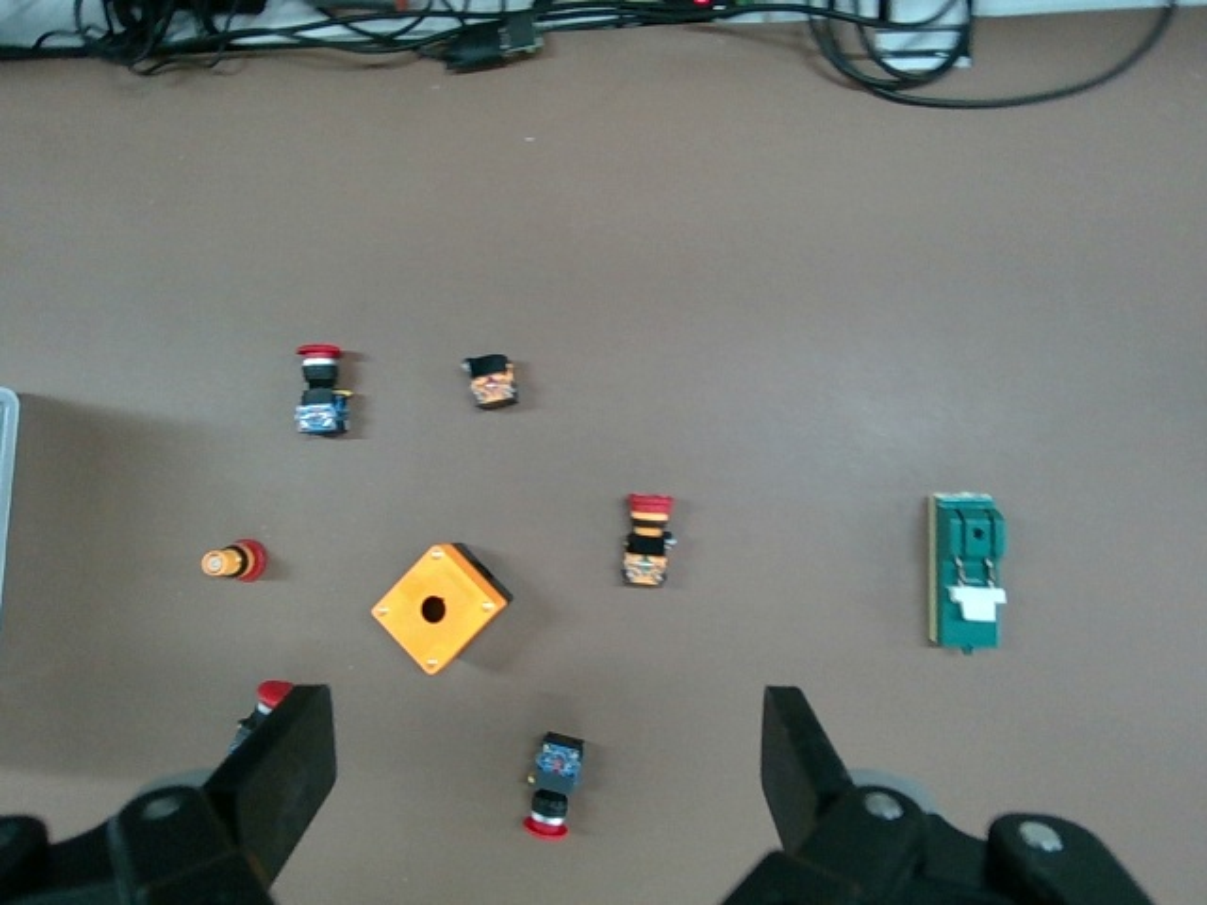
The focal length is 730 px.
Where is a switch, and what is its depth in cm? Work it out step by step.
Pixel: (966, 570)
Edges: (967, 493), (967, 651)
Span in the image = 651 - 493 = 158 px
Real span ≈ 12.4 cm
Depth = focal length · real span / span in the image = 730 · 12.4 / 158 = 57.3 cm
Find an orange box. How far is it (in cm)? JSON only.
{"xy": [438, 608], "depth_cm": 58.7}
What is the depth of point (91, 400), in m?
0.696
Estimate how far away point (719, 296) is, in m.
0.638
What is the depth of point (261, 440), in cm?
67.5
